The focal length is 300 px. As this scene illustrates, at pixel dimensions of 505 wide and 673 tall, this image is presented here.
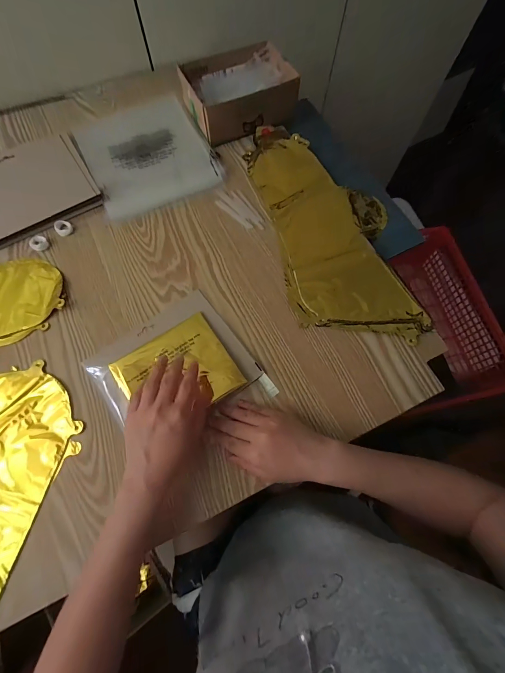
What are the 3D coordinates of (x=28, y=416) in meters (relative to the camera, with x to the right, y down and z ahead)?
(-0.289, 0.103, 0.391)

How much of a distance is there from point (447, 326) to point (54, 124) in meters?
1.056

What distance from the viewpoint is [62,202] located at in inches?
20.25

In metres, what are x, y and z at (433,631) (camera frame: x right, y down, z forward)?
(0.110, 0.180, 0.186)

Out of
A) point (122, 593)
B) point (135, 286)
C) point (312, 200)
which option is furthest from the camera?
point (312, 200)

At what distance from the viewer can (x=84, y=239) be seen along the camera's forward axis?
1.614 ft

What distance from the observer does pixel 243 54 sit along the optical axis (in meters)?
0.539

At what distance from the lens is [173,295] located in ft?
1.508

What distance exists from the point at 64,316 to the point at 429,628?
1.664 feet

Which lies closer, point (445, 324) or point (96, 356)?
point (96, 356)

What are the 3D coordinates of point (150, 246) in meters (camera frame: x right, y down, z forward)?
(-0.164, -0.145, 0.490)

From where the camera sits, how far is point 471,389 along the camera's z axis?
2.835 ft

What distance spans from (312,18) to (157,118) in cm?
31.6

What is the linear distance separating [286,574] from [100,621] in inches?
6.70

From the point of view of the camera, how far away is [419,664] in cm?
17.5

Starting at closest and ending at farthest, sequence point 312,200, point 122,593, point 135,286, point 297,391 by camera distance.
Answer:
1. point 122,593
2. point 297,391
3. point 135,286
4. point 312,200

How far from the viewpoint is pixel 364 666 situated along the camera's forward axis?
7.30 inches

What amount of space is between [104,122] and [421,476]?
0.760 meters

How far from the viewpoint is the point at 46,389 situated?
1.330ft

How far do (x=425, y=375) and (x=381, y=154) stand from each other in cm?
39.2

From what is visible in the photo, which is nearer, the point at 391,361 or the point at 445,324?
the point at 391,361

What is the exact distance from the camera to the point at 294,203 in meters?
0.524

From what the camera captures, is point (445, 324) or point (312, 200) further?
point (445, 324)
